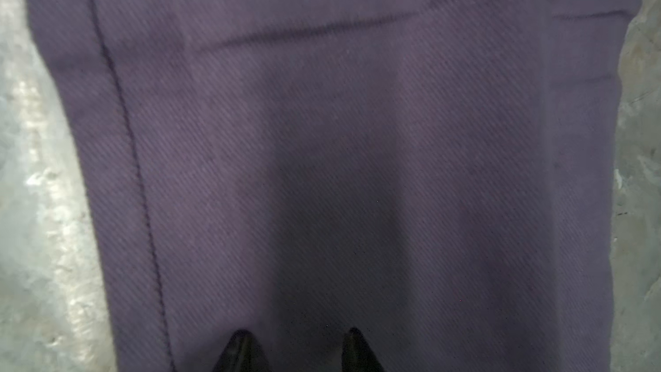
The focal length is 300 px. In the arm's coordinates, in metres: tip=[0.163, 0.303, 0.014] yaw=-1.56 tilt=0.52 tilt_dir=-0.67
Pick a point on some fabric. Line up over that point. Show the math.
Fabric: pixel (340, 88)
Going straight down, the gripper lands at: (288, 345)
Error right in the picture ≈ 0.015 m
Error up in the picture ≈ 0.076 m
Picture right, in the arm's axes = (cos(yaw), sin(yaw)) = (cos(-1.56), sin(-1.56)) = (0.011, -1.000)
Picture up, in the arm's axes = (-sin(yaw), cos(yaw)) = (1.000, 0.011)
Move = error right * picture right + error up * picture up = 0.015 * (0.011, -1.000) + 0.076 * (1.000, 0.011) = (0.076, -0.014) m
Target = tip + move = (0.163, 0.303) + (0.076, -0.014) = (0.239, 0.289) m
Length of the move = sqrt(0.076^2 + (-0.014)^2) = 0.077 m
Lined up before moving (within 0.02 m)? 0.077 >= 0.02, so no
